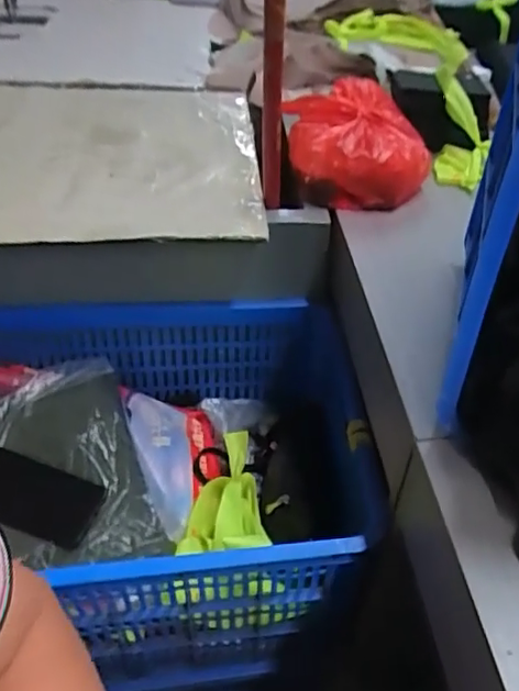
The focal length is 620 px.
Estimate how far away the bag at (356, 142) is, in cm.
94.3
